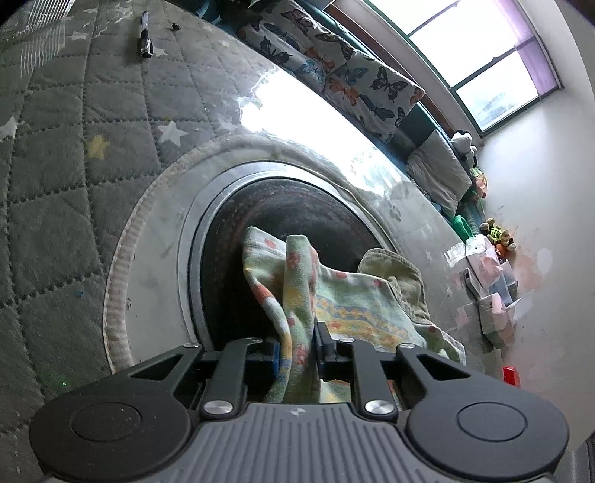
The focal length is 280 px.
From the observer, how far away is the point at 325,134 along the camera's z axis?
1.129 ft

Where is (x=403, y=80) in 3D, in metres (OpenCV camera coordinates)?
(0.670, -1.186, 1.423)

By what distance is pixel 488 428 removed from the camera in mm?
44

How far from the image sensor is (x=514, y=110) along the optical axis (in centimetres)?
202.2

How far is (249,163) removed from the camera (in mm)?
224

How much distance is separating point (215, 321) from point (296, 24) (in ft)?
5.77

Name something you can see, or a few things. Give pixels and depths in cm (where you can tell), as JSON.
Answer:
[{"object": "pale green patterned terry garment", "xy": [345, 297], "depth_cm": 20.6}, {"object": "grey quilted star-print table cover", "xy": [60, 156]}]

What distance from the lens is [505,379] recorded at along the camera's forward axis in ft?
3.70

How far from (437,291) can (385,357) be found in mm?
324

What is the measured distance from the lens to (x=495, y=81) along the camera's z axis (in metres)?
1.86

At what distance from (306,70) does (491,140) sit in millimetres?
2312

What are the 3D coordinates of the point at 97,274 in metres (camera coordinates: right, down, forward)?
(-0.103, 0.006, 0.113)

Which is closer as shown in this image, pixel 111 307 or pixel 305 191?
pixel 111 307

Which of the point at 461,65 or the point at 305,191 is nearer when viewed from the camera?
the point at 305,191

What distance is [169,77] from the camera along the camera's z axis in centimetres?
19.9

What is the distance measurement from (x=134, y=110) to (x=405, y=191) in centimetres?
44.0

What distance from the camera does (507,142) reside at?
2.10 meters

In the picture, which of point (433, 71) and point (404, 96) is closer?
point (404, 96)
